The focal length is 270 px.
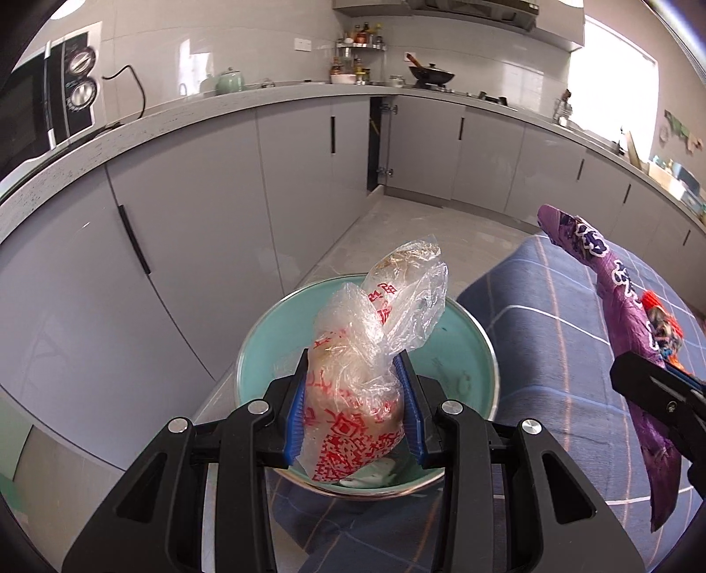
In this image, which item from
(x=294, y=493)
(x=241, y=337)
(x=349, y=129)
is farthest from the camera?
(x=349, y=129)

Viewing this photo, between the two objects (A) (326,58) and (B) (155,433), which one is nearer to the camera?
(B) (155,433)

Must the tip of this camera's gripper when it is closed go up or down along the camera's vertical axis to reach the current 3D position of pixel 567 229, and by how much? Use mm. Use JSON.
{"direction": "up", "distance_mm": 69}

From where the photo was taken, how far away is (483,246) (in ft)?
4.760

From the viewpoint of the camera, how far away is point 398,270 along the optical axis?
0.451ft

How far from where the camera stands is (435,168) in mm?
1575

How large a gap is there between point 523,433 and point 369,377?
0.056 m

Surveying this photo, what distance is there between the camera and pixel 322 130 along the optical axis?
825 millimetres

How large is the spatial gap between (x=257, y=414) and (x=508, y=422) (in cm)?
18.7

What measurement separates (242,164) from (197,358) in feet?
1.651

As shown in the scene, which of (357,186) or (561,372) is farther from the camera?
(357,186)

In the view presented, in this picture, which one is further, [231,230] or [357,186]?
[357,186]

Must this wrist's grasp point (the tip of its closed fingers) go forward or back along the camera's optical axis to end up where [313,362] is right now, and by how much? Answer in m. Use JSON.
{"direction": "back", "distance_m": 0.031}

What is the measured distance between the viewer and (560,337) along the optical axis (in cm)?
20.4

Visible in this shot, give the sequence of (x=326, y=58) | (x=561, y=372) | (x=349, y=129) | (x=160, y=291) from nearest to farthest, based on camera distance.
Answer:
(x=561, y=372) → (x=160, y=291) → (x=349, y=129) → (x=326, y=58)

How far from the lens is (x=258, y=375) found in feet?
0.791

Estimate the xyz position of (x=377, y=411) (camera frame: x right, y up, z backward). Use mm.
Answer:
(8, -41, -85)

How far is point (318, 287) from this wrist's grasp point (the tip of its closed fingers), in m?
0.166

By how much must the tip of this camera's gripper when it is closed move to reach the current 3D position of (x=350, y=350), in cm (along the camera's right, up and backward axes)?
(-0.1, 1.2, 3.1)

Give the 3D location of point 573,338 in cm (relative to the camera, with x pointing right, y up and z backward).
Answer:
(22.0, -4.8, -20.3)

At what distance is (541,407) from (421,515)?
127 millimetres

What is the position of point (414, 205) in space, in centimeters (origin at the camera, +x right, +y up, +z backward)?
(41.9, 58.1, -176.5)

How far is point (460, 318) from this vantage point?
0.826ft

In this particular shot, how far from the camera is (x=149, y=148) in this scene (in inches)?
12.90

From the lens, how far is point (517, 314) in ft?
0.762

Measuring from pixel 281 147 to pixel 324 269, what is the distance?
2.077 feet

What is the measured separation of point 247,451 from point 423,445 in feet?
0.158
